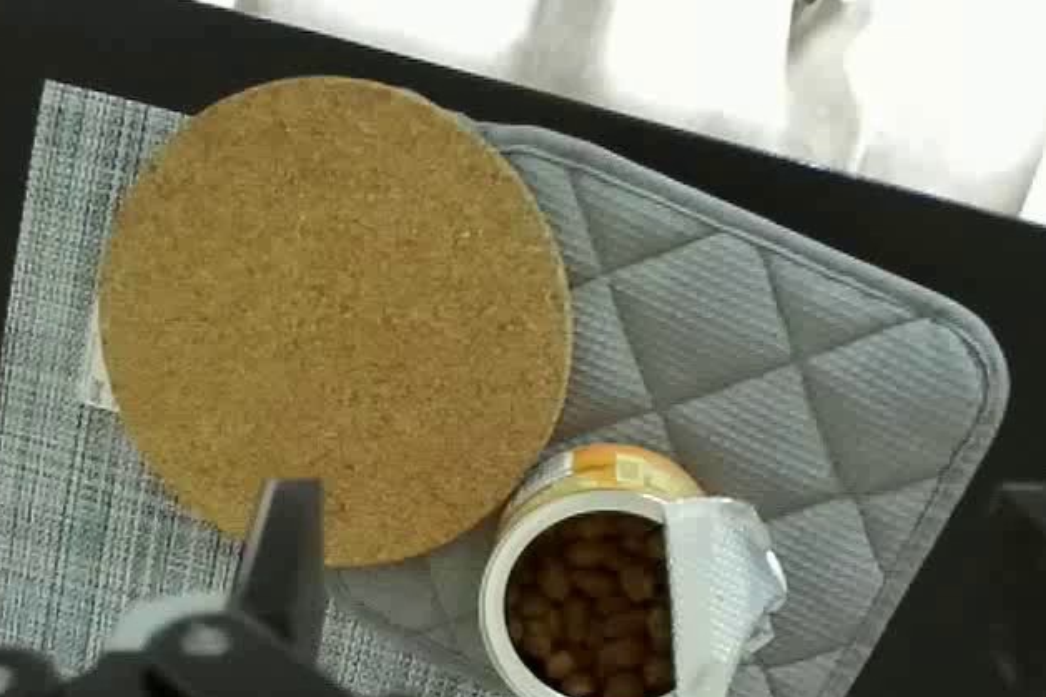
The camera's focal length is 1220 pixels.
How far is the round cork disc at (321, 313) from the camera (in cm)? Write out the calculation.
Real span ≈ 18.0 cm
Endpoints: (108, 245), (564, 390)
Apparent span = sqrt((564 - 108)^2 + (390 - 245)^2) = 478 px
Distance from the camera = focal length * real span / apparent span = 1220 * 18.0 / 478 = 45.9 cm
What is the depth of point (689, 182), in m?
0.429
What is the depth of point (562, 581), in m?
0.418
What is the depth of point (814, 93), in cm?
111.1
